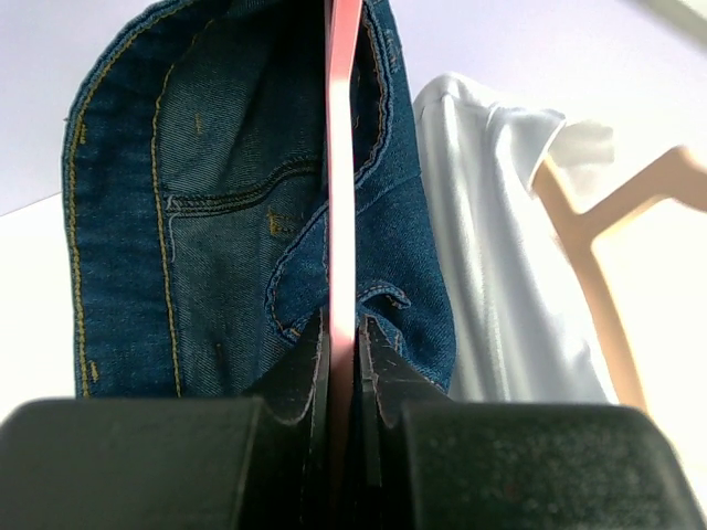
Tell me by how much the point at 513,252 is farther from the camera than the point at 684,176. (in centimeters)
5.3 centimeters
Say whether the point at 240,205 is located less than 40 centimeters from the camera that shot this. (Y/N)
Y
depth from camera for the point at 115,286
(in centimeters)
18.0 centimeters
